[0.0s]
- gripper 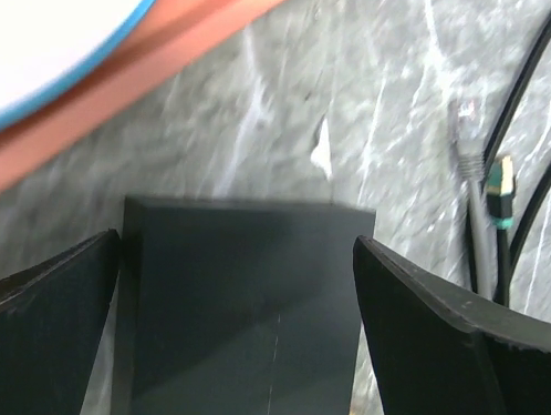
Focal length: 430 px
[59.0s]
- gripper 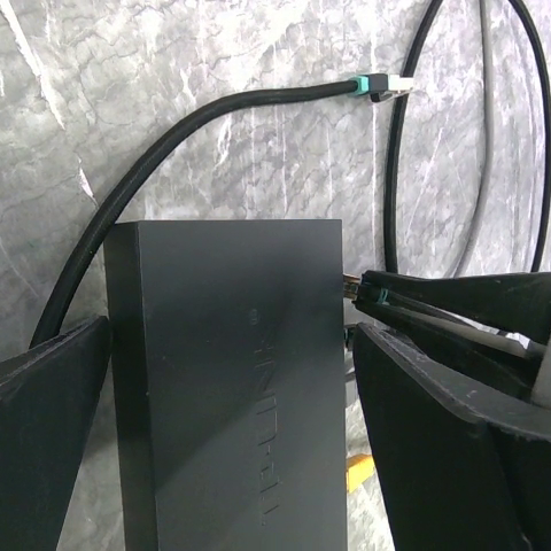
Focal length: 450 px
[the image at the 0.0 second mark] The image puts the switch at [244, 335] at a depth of 15.4 centimeters.
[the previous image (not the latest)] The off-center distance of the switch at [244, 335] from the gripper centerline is 0.3 centimeters right.
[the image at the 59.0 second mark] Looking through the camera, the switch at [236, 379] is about 15.9 centimeters away.
